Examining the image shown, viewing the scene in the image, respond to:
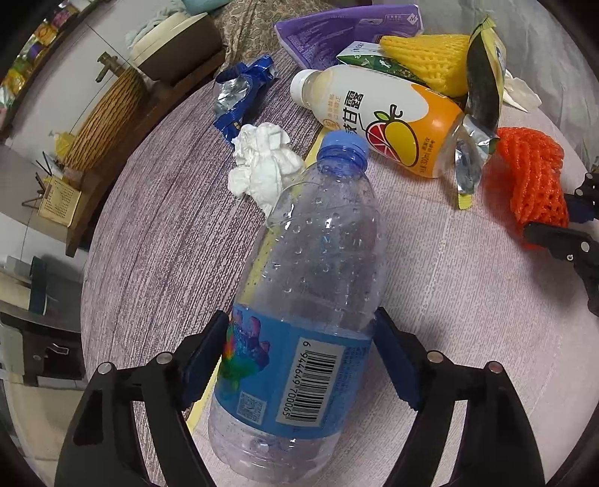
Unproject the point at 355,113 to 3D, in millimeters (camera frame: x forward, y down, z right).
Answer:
(125, -88, 35)

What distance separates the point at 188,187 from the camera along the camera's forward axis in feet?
0.74

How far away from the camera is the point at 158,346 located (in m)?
0.18

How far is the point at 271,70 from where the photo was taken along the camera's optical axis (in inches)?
8.58

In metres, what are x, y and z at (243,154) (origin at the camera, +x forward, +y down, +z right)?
(0.168, -0.077, -0.046)

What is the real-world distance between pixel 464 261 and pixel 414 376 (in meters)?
0.10

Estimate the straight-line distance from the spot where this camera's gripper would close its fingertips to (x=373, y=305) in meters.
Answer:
0.05

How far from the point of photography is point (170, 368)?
66mm

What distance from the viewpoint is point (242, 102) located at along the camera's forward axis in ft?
0.61

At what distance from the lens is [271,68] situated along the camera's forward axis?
216 millimetres

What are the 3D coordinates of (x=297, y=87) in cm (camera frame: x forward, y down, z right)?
(15.8, -13.8, -0.3)

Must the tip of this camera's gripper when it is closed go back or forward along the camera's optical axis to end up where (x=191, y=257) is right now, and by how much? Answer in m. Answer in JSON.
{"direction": "forward", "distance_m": 0.062}

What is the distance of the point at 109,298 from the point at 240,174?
256 millimetres

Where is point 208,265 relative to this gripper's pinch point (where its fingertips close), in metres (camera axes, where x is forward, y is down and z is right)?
(0.053, -0.022, -0.078)

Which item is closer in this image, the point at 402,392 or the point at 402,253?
the point at 402,392

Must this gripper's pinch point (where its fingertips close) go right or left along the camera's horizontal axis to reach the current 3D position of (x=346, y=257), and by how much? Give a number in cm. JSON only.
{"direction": "right", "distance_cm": 1.9}

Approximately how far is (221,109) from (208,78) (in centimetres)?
43.6

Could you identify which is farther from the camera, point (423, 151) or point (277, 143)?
point (277, 143)

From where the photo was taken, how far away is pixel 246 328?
0.272 ft

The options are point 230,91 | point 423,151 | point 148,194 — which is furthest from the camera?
point 148,194

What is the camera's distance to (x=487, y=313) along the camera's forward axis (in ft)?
0.35

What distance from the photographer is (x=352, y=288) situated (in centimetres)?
8.9

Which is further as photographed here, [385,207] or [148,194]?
[148,194]

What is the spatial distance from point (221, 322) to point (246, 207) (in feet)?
0.37

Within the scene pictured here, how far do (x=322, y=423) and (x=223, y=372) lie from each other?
0.150 feet

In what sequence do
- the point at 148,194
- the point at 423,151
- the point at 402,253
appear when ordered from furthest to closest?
the point at 148,194 → the point at 402,253 → the point at 423,151

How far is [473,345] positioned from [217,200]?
235mm
